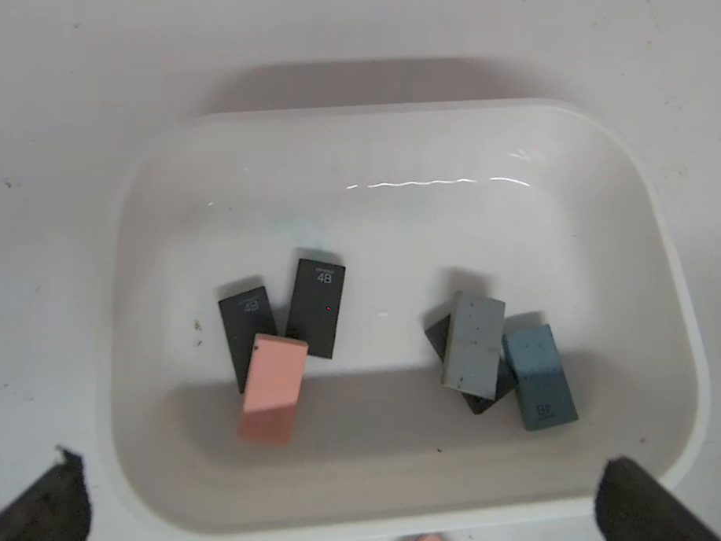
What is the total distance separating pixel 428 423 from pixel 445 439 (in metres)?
0.011

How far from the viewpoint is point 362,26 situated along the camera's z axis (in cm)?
32.4

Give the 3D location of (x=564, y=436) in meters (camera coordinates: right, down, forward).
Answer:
(0.100, 0.074, 0.284)

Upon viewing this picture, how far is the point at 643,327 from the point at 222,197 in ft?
0.716

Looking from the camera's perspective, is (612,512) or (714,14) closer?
(612,512)

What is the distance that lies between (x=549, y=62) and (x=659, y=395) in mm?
194

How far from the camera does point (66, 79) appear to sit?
299 millimetres

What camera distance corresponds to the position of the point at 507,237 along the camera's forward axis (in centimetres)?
30.2

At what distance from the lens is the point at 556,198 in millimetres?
302

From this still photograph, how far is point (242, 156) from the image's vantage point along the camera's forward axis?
0.852 ft

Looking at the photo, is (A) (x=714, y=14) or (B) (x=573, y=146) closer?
(B) (x=573, y=146)

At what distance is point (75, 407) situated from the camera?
26.7 centimetres

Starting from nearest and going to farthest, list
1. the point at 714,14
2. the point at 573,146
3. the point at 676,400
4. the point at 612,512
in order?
the point at 612,512 < the point at 676,400 < the point at 573,146 < the point at 714,14

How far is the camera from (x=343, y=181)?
29.1 cm

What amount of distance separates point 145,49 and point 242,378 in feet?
0.643

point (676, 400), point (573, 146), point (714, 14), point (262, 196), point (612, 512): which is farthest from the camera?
point (714, 14)

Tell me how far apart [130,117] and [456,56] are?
0.204 meters

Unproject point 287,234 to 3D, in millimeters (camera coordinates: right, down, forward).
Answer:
(-41, -20, 290)

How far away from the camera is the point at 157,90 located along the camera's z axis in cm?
30.3

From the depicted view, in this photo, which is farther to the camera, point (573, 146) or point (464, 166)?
point (464, 166)

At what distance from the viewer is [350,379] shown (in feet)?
0.918

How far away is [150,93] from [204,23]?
0.056 meters

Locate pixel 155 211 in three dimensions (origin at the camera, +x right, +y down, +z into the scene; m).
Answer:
(-0.099, -0.028, 0.249)
